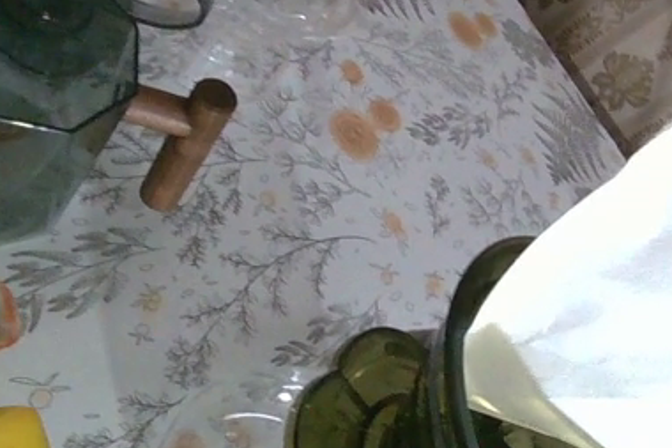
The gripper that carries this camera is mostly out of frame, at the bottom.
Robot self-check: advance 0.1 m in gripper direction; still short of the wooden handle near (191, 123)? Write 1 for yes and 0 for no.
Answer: 1
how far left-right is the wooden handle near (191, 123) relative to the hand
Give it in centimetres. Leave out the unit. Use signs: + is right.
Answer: -7.6
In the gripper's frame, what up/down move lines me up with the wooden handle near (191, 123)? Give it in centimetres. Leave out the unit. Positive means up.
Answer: -3.0
